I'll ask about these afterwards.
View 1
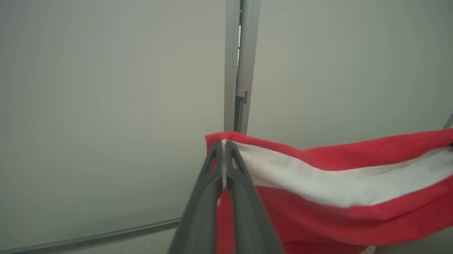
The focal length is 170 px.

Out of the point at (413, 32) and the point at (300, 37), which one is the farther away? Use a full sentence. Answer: Between the point at (413, 32) and the point at (300, 37), the one lying at greater depth is the point at (413, 32).
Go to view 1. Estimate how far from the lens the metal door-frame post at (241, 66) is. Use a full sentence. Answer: In camera coordinates, the metal door-frame post at (241, 66) has a depth of 422 millimeters.
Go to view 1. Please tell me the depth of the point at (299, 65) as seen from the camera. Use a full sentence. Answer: The point at (299, 65) has a depth from the camera of 461 millimeters.
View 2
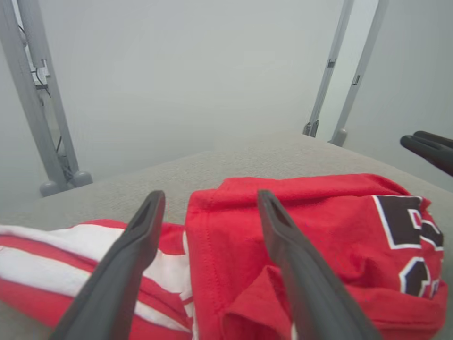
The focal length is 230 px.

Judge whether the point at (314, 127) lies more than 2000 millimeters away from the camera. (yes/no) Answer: no
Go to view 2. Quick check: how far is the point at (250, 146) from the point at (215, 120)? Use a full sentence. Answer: The point at (215, 120) lies at a distance from the point at (250, 146) of about 282 millimeters.
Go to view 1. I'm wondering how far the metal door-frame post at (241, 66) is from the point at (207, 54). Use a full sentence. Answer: The real-world distance between the point at (207, 54) and the metal door-frame post at (241, 66) is approximately 87 millimeters.
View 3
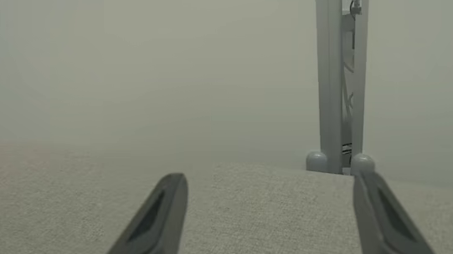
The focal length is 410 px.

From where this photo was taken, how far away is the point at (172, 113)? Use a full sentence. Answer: The image puts the point at (172, 113) at a depth of 801 millimeters.
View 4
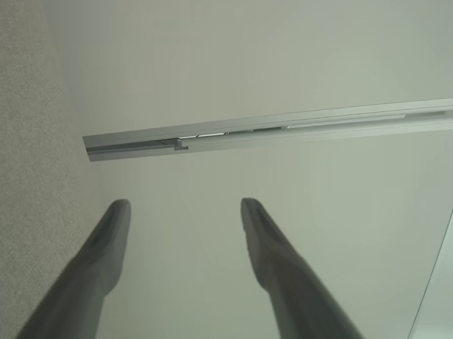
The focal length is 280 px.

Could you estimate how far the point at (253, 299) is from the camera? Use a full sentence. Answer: The point at (253, 299) appears at a camera distance of 920 millimeters.
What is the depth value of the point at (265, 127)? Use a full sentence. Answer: From the look of it, the point at (265, 127) is 704 millimeters from the camera.
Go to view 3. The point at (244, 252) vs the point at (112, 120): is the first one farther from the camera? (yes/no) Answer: no
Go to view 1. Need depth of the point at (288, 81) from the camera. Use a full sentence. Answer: From where the picture was taken, the point at (288, 81) is about 474 millimeters away.
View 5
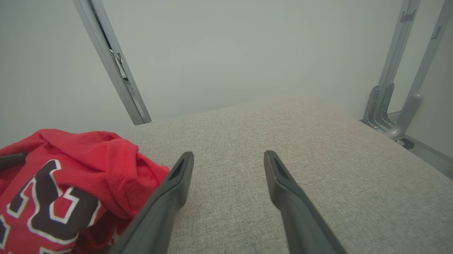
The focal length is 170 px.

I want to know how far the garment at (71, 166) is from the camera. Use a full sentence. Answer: The garment at (71, 166) has a depth from the camera of 126 millimeters.
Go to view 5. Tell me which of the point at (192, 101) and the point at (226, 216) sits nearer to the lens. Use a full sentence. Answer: The nearer to the camera, of the point at (192, 101) and the point at (226, 216), is the point at (226, 216).
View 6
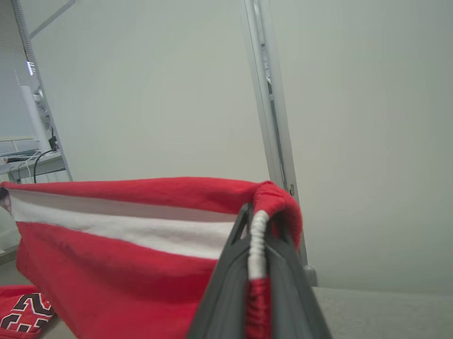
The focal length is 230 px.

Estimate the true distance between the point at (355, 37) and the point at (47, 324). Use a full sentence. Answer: The direct distance between the point at (355, 37) and the point at (47, 324) works out to 851 millimeters.
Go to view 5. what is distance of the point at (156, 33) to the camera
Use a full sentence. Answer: The distance between the lens and the point at (156, 33) is 543 millimeters.
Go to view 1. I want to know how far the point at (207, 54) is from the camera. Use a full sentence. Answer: The image puts the point at (207, 54) at a depth of 381 millimeters.
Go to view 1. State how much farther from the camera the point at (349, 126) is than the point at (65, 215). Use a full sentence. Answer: The front-to-back separation from the point at (65, 215) back to the point at (349, 126) is 161 millimeters.
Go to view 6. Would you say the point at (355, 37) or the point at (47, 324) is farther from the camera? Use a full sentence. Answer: Checking the point at (355, 37) against the point at (47, 324), the farther from the camera turns out to be the point at (355, 37).
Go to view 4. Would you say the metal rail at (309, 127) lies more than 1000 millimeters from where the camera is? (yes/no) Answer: no
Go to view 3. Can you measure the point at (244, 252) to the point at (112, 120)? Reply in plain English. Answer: Straight-line distance, the point at (244, 252) to the point at (112, 120): 651 millimeters.
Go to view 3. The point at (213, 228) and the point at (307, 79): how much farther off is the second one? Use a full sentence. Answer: With the point at (213, 228) set to zero depth, the point at (307, 79) sits at 325 millimeters.
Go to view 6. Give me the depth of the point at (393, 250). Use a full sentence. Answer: Measured from the camera, the point at (393, 250) is 525 millimeters away.
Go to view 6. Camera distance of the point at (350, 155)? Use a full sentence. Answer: Looking through the camera, the point at (350, 155) is about 547 millimeters away.
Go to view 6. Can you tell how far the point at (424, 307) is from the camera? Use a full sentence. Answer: The estimated depth of the point at (424, 307) from the camera is 283 millimeters.
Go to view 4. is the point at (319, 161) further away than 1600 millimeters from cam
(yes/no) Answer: no
